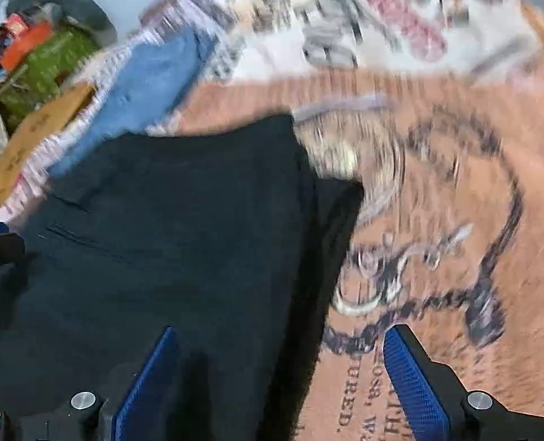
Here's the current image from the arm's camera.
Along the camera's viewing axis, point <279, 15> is 52 cm out.
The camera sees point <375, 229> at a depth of 20 cm.
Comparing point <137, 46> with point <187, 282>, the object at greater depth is point <137, 46>.
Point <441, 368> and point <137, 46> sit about 71 cm from each other.
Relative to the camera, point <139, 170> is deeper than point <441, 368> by 13 cm.
